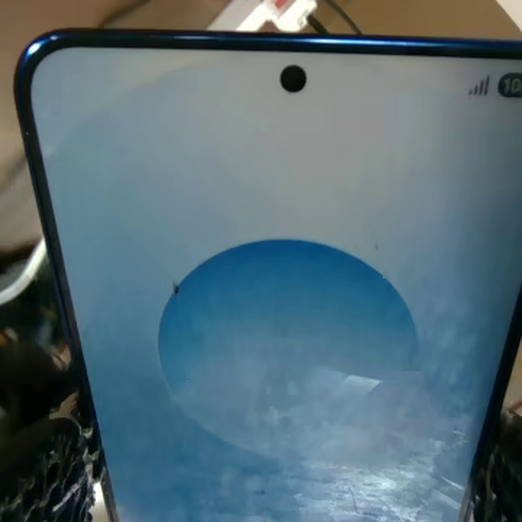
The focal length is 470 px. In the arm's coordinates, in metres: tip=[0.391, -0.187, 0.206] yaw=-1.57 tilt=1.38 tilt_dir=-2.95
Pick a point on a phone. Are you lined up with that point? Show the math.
Phone: pixel (290, 290)
Going straight down, the gripper lands at: (289, 428)
Error right in the picture ≈ 0.023 m
Error up in the picture ≈ 0.012 m
Picture right, in the arm's axes = (cos(yaw), sin(yaw)) = (cos(-1.57), sin(-1.57)) = (0.001, -1.000)
Picture up, in the arm's axes = (-sin(yaw), cos(yaw)) = (1.000, 0.001)
Move = error right × picture right + error up × picture up = 0.023 × (0.001, -1.000) + 0.012 × (1.000, 0.001) = (0.012, -0.023) m
Goal = tip + move = (0.391, -0.187) + (0.012, -0.023) = (0.403, -0.210) m
Length of the move = √(0.012² + (-0.023)²) = 0.026 m
Lined up (within 0.02 m)? 0.026 ≥ 0.02, so no
